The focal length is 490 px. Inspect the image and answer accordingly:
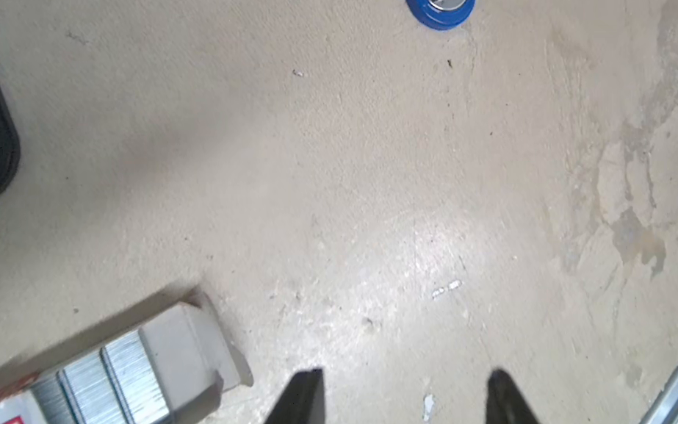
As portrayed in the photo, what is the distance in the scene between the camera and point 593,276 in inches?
10.68

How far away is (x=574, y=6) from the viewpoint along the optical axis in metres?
0.252

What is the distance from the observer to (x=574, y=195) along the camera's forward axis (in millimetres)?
262

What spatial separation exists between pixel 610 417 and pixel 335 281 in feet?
0.601

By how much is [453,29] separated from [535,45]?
52 mm

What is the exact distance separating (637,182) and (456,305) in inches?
5.48

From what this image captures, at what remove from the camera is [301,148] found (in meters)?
0.211

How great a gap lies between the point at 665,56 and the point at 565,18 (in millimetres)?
85

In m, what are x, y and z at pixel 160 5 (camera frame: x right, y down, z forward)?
(-0.068, -0.075, 0.189)

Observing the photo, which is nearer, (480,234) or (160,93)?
(160,93)

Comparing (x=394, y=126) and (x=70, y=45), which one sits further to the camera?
(x=394, y=126)

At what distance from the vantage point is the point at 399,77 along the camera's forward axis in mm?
223

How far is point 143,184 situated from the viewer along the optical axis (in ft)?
0.637

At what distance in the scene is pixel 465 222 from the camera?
0.790 ft

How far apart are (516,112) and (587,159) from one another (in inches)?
2.17

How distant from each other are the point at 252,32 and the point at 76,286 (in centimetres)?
10.6

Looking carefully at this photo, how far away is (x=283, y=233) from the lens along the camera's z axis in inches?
8.38

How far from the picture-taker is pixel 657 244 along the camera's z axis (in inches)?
11.28

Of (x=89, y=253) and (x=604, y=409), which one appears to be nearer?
(x=89, y=253)

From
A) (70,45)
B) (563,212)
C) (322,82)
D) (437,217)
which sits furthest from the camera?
(563,212)

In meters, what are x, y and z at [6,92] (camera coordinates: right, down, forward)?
(-0.111, -0.040, 0.178)

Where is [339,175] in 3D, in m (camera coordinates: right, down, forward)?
(0.001, -0.016, 0.218)

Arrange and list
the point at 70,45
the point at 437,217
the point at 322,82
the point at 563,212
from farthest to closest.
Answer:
the point at 563,212, the point at 437,217, the point at 322,82, the point at 70,45
